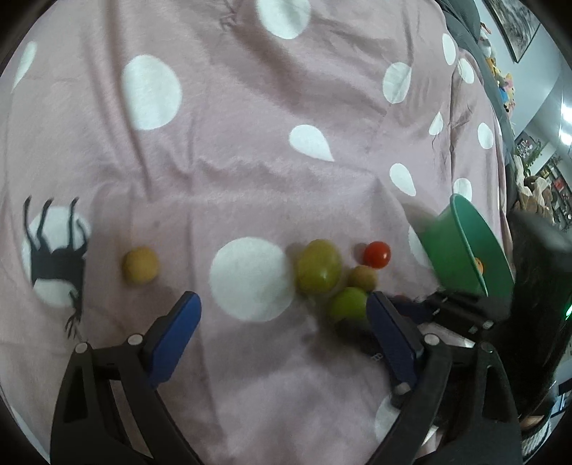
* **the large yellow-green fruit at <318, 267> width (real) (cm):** 3.4
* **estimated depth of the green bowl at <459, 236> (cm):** 16.8
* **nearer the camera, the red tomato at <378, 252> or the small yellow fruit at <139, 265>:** small yellow fruit
